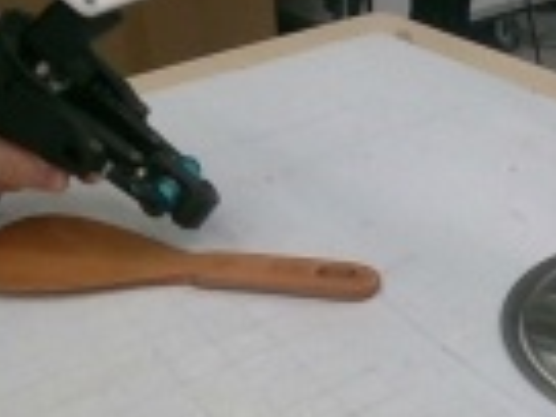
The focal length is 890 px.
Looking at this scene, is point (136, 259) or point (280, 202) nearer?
point (136, 259)

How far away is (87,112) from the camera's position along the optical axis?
1.516 feet

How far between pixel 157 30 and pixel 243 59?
5.051 ft

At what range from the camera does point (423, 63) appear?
0.697 metres

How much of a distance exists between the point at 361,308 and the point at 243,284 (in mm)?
60

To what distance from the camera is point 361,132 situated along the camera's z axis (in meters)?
0.593

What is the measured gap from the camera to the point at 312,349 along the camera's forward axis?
0.390 meters

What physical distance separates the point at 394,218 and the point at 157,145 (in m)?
0.133

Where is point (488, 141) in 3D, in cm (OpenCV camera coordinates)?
(13.3, -4.2, 56.1)

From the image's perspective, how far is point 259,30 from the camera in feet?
7.793

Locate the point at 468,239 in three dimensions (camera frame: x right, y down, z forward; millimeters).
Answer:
(99, 16, 461)

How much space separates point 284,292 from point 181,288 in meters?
0.054

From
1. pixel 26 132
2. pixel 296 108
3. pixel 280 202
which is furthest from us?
pixel 296 108

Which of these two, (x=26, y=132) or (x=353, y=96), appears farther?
(x=353, y=96)

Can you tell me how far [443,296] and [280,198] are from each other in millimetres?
140

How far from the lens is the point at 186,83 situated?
2.338 ft

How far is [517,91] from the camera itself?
0.629 m

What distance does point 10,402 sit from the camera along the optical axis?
0.379 m

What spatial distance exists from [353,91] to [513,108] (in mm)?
118

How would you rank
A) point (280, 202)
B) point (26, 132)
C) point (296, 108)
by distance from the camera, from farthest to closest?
point (296, 108) → point (280, 202) → point (26, 132)

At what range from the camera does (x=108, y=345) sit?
1.347ft

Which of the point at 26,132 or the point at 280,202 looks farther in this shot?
the point at 280,202

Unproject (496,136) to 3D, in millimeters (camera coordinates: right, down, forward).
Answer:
(140, -45, 568)
